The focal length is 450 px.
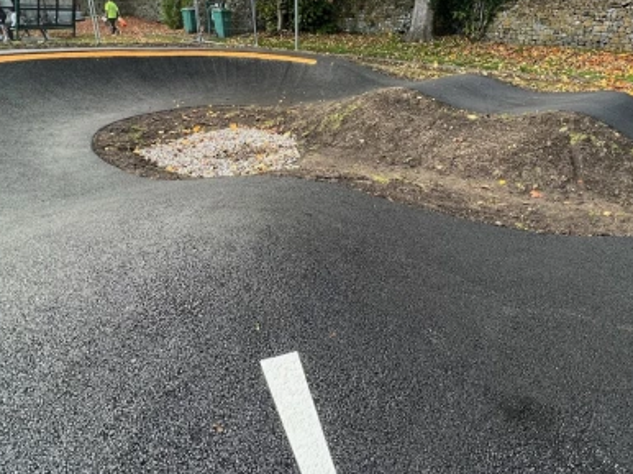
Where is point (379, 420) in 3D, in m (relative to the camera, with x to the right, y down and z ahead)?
(0.26, 0.74, 1.88)

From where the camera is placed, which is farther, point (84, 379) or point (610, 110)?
point (610, 110)

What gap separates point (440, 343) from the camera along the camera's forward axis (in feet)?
7.47

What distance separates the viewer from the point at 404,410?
1927 mm

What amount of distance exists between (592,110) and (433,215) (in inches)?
129

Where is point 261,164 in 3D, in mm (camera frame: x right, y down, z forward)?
(-695, -962, 5913)

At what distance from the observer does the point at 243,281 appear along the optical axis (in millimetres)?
2517

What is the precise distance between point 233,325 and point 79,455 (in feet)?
2.56

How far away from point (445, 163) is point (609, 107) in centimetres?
248

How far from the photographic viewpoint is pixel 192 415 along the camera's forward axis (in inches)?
73.5

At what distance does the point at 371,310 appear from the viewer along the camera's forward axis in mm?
2435

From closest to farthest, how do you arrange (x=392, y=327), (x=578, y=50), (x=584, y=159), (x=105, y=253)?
(x=392, y=327) → (x=105, y=253) → (x=584, y=159) → (x=578, y=50)

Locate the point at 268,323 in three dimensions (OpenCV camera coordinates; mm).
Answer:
(-229, 420, 2284)

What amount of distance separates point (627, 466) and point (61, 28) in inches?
795

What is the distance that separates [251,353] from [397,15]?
17348 millimetres

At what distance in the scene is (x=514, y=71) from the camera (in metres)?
10.2

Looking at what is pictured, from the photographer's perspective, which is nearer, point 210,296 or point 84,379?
point 84,379

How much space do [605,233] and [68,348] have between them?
3.79 metres

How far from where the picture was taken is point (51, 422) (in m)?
1.84

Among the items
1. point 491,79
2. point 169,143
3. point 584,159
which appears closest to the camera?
point 584,159

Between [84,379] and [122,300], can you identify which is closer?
[84,379]

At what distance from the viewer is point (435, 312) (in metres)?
2.49

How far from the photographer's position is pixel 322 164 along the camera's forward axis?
17.6ft
